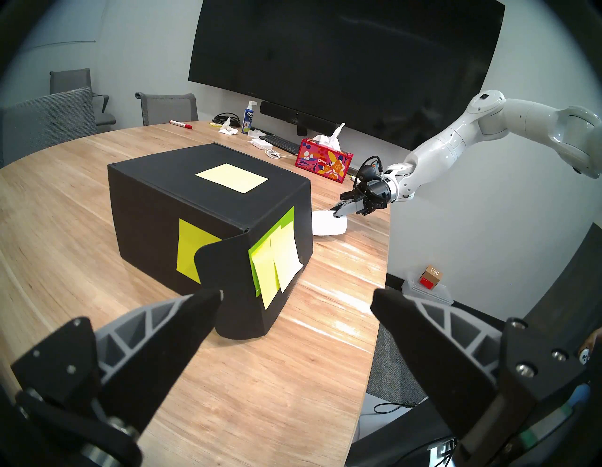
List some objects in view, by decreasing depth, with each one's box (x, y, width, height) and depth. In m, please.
1. small brown cardboard box: [419, 265, 23, 25], 1.457 m
2. black keyboard: [260, 134, 40, 21], 1.277 m
3. blue spray bottle: [241, 101, 16, 33], 1.260 m
4. black soundbar: [260, 101, 78, 35], 1.254 m
5. gray office chair: [135, 92, 63, 34], 1.033 m
6. large black television: [189, 0, 315, 150], 1.018 m
7. red tissue box: [295, 139, 58, 44], 0.979 m
8. yellow sticky note: [196, 163, 72, 30], 0.316 m
9. yellow sticky note: [270, 221, 33, 71], 0.307 m
10. yellow sticky note: [251, 237, 29, 73], 0.256 m
11. yellow sticky note: [176, 219, 45, 65], 0.251 m
12. black box: [108, 143, 205, 196], 0.249 m

